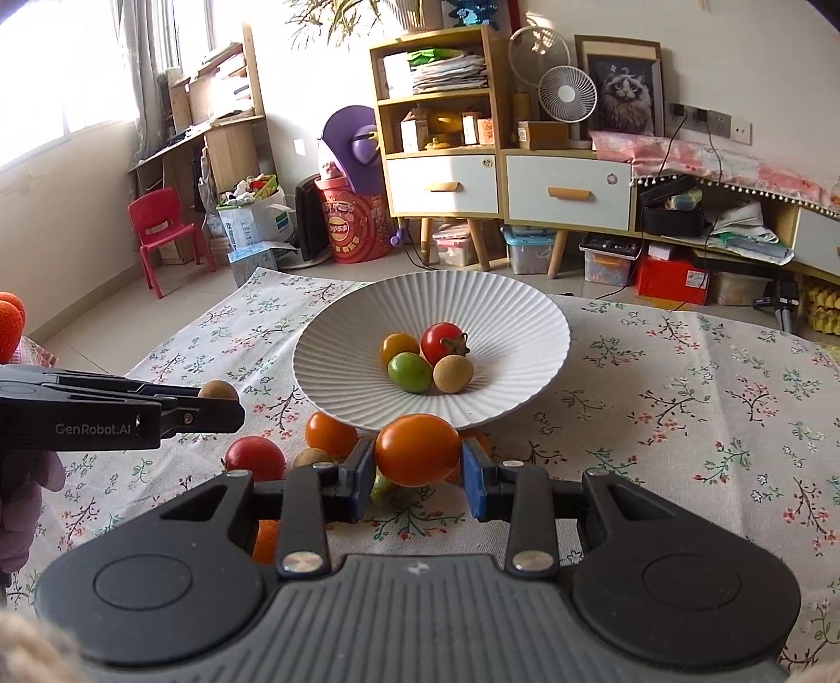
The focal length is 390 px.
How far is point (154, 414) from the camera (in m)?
0.12
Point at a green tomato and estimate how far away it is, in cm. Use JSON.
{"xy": [409, 371], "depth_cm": 27.9}
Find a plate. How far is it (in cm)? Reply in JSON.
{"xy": [517, 330], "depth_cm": 30.6}
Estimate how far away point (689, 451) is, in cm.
20.4
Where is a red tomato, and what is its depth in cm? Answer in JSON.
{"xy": [441, 340], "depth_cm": 28.5}
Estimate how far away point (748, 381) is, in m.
0.24
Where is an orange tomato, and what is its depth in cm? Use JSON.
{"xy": [418, 449], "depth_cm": 13.6}
